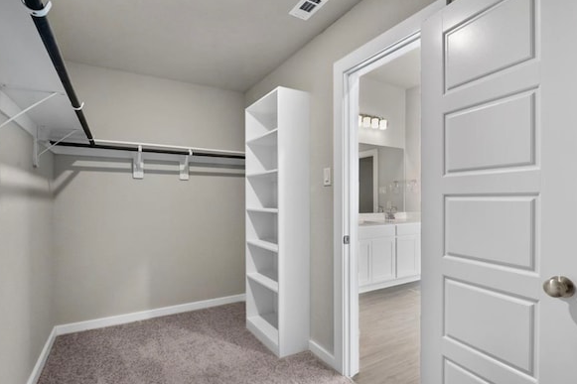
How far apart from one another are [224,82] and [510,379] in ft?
10.5

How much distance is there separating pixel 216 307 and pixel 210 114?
6.77 ft

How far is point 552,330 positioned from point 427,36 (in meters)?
1.27

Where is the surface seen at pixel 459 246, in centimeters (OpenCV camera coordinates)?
(71, 23, 135)

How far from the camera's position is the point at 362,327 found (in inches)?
115

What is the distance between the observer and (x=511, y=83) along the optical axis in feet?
3.78

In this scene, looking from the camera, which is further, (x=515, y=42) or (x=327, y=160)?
(x=327, y=160)

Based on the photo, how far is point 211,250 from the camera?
3460mm

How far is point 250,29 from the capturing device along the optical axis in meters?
2.32

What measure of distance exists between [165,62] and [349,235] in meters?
2.18

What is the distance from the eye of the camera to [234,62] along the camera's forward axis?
9.40 feet

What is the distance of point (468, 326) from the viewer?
1.31 metres

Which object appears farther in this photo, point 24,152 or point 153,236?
point 153,236

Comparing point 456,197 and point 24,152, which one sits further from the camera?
point 24,152

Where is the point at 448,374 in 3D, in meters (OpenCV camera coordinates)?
(0.69, 0.79, 1.39)

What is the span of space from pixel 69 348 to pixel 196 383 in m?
1.21

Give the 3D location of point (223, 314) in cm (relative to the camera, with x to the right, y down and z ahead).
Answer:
(-65, 122, 322)

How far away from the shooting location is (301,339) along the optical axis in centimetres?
245

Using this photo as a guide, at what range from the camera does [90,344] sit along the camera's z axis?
257 cm

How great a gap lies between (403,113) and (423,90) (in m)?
3.00

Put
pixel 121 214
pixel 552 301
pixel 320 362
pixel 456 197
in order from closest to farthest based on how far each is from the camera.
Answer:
pixel 552 301, pixel 456 197, pixel 320 362, pixel 121 214

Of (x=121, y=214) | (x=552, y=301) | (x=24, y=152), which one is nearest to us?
(x=552, y=301)

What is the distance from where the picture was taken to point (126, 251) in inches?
120
